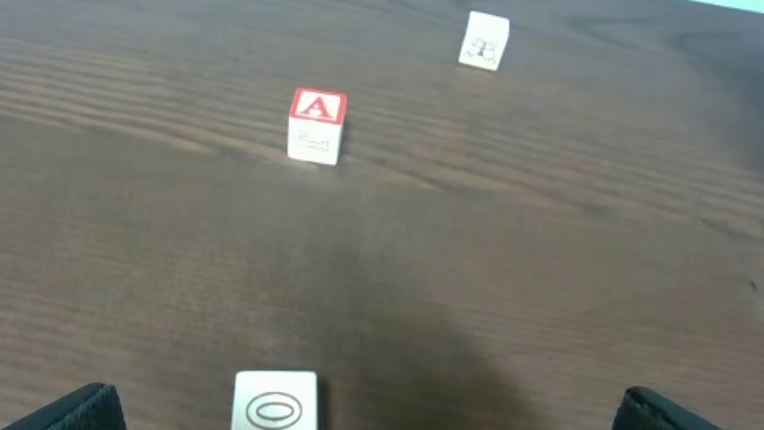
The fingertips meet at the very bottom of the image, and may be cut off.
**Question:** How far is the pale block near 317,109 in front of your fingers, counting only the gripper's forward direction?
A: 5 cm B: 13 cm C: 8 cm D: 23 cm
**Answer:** D

